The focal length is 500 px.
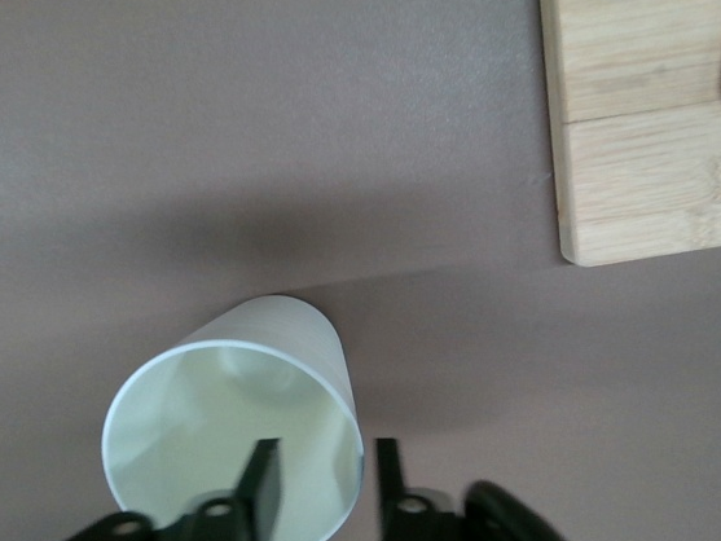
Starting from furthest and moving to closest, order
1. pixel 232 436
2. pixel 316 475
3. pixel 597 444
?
pixel 597 444, pixel 232 436, pixel 316 475

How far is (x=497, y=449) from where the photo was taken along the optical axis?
23.0 cm

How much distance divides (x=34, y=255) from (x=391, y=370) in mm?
162

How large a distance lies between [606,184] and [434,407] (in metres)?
0.117

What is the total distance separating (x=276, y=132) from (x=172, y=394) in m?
0.107

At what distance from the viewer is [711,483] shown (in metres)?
0.233

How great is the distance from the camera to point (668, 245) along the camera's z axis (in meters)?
0.193

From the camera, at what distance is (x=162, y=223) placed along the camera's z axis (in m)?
0.208

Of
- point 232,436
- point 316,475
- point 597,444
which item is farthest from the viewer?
point 597,444

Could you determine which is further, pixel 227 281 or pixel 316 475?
pixel 227 281

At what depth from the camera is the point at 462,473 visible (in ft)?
0.764

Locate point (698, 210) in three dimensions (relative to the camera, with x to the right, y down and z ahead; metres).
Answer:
(0.128, -0.023, 0.190)

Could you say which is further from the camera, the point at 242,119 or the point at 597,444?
the point at 597,444

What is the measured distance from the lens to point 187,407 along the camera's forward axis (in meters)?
0.185

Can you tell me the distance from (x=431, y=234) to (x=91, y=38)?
0.504 ft

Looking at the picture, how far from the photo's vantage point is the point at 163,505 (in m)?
0.156

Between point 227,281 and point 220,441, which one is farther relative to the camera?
point 227,281

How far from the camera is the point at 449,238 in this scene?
20.9 cm

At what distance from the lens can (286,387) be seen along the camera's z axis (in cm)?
22.2

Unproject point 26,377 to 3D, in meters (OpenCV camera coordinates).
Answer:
(-0.152, 0.049, 0.223)

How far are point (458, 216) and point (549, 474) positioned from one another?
13.0cm

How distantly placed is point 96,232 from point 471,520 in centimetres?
18.3

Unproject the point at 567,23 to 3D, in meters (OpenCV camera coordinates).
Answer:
(0.073, -0.087, 0.177)
